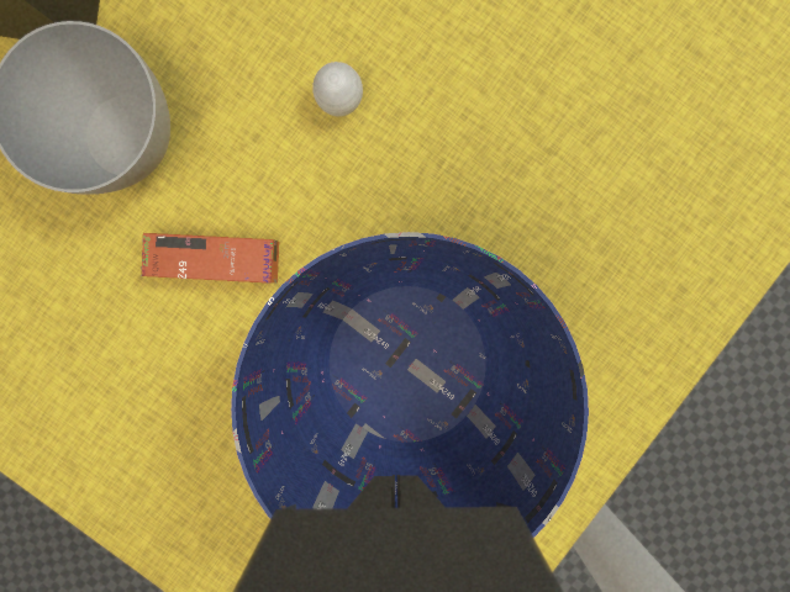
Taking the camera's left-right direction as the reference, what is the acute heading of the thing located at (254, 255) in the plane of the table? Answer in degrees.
Approx. 3°
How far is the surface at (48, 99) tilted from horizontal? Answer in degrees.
Approx. 65°
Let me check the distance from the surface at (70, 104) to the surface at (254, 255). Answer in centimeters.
Approx. 17.8 cm
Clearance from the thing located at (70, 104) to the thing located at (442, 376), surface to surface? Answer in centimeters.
Approx. 14.1 cm
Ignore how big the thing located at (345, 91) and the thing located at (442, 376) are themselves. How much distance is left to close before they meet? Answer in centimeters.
Approx. 11.6 cm
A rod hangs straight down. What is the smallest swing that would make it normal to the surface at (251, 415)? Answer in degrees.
Approx. 89°
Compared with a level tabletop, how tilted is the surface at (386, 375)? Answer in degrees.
Approx. 0°
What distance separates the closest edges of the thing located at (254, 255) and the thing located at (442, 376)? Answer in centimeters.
Approx. 4.6 cm
